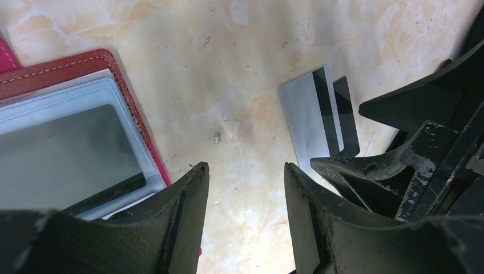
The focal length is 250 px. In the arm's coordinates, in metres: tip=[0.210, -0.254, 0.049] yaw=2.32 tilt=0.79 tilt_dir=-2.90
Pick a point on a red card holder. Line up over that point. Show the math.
Red card holder: at (25, 80)
Spot straight below the gripper: (223, 153)
Offset right in the picture: about -0.107 m
Offset up in the picture: about 0.053 m
Picture right, in the arm's axes = (cos(yaw), sin(yaw)) = (cos(2.32), sin(2.32)) = (-0.681, 0.732)
Picture up, in the arm's axes = (-sin(yaw), cos(yaw)) = (-0.732, -0.681)
Move = offset right * picture right + offset up * picture up = -0.107 * (-0.681, 0.732) + 0.053 * (-0.732, -0.681) = (0.034, -0.114) m
Target = tip + move = (0.210, -0.254) + (0.034, -0.114) = (0.244, -0.368) m
Length of the move = sqrt(0.034^2 + (-0.114)^2) = 0.119 m
Lined up before moving (within 0.02 m)? 0.119 >= 0.02, so no
